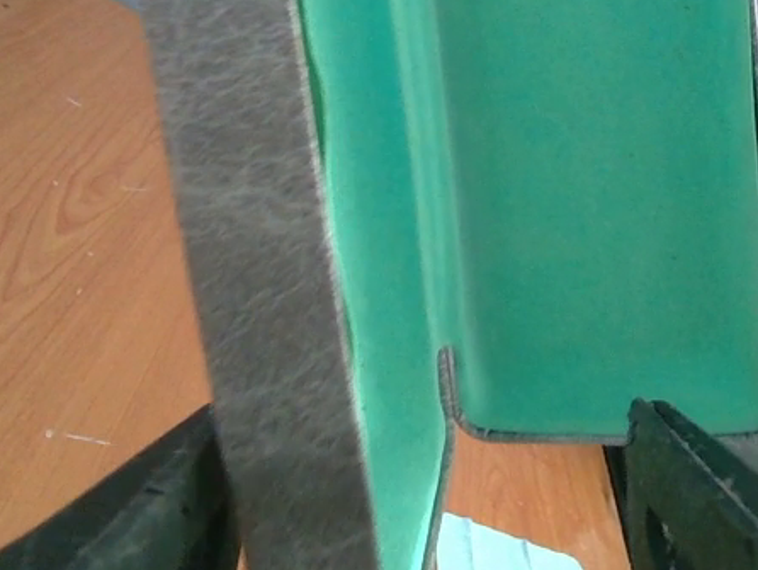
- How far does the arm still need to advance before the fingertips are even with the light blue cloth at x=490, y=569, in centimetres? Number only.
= 23.6
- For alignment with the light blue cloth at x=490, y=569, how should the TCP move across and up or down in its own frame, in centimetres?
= right 4.0 / down 34.9
